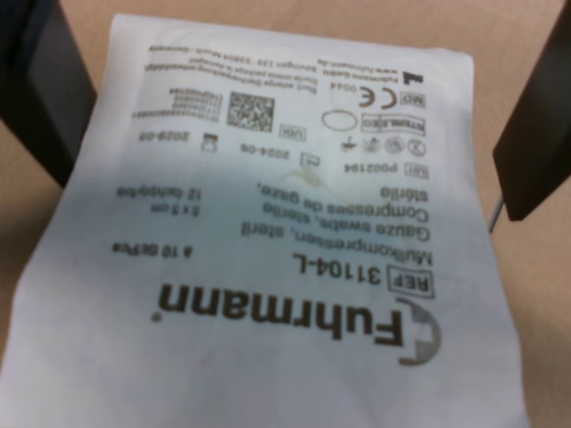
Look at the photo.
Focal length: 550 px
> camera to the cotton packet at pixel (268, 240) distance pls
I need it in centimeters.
Approximately 8.3 cm.
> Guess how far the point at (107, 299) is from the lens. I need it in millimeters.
Approximately 77 mm.
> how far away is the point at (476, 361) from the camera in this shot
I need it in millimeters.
Approximately 76 mm.
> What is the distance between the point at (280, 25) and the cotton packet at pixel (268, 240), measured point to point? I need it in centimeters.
Approximately 9.3 cm.
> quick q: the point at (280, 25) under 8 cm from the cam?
No.
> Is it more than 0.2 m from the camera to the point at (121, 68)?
No.
